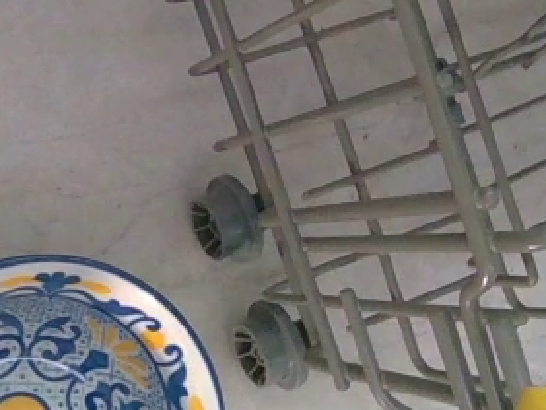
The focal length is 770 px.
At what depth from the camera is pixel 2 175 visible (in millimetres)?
278

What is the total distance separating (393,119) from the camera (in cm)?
36.8

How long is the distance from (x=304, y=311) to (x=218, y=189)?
0.06 m

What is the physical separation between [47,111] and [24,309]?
7.8 cm

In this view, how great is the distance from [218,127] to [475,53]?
0.506ft

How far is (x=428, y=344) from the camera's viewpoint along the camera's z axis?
1.200ft

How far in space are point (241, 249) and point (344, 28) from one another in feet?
0.40

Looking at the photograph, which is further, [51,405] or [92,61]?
[92,61]

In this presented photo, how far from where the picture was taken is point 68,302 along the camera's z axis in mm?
252

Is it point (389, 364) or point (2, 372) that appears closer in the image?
point (2, 372)

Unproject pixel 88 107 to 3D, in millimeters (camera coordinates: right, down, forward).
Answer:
(-73, -38, 296)

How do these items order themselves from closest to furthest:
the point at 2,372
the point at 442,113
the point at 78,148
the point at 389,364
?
the point at 442,113, the point at 2,372, the point at 78,148, the point at 389,364

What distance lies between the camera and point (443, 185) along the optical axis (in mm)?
378

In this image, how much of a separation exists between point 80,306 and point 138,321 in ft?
0.07

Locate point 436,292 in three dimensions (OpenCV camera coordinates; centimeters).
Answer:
(7.5, 4.0, 36.5)

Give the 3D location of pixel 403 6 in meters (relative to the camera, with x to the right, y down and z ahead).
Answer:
(0.029, -0.045, 0.172)

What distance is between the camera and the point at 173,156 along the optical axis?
0.31 meters

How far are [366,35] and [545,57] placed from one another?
0.386 feet

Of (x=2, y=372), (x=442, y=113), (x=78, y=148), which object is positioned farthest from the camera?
(x=78, y=148)

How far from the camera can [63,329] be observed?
0.27 meters

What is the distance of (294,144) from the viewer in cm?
34.0

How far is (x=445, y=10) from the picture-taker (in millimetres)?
389

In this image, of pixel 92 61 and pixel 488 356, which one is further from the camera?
pixel 92 61
